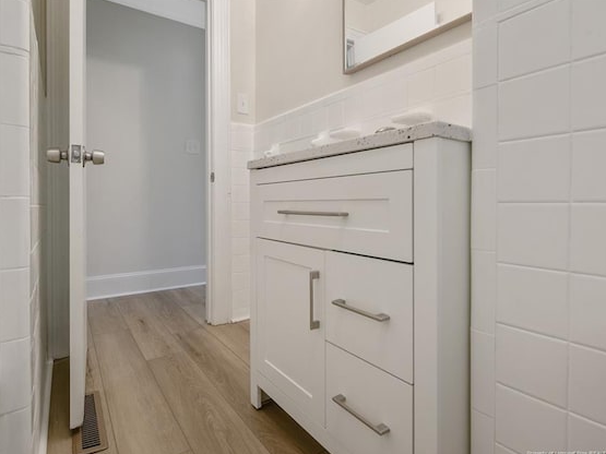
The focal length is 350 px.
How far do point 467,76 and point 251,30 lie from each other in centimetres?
160

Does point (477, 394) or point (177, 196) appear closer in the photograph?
point (477, 394)

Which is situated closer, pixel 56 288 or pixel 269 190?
pixel 269 190

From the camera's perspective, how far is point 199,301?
8.49 feet

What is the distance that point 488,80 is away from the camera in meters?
0.71

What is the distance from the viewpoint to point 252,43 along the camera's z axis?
222 centimetres

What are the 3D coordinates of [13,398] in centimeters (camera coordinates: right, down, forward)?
(-61, 36, 71)

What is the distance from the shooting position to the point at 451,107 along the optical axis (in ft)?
3.83

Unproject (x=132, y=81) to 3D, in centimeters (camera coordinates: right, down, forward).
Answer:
(-138, -118, 278)

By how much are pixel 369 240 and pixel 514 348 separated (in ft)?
1.13

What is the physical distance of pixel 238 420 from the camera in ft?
3.74

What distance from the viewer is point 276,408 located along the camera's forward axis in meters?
1.21

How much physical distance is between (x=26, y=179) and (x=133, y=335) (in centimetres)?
140

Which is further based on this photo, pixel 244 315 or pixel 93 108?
pixel 93 108

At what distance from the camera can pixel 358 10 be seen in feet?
4.95

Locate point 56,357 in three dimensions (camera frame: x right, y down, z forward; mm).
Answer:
(-1156, 611, 1597)

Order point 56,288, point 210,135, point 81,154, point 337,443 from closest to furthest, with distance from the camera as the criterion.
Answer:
point 337,443 < point 81,154 < point 56,288 < point 210,135

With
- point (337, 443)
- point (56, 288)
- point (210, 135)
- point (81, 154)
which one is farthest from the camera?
point (210, 135)

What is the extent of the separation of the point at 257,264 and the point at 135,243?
2065 mm

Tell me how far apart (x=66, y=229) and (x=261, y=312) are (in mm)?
1070

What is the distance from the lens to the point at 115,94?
2702 mm

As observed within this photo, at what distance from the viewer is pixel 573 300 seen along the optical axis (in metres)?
0.60

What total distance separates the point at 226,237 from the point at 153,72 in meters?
1.75
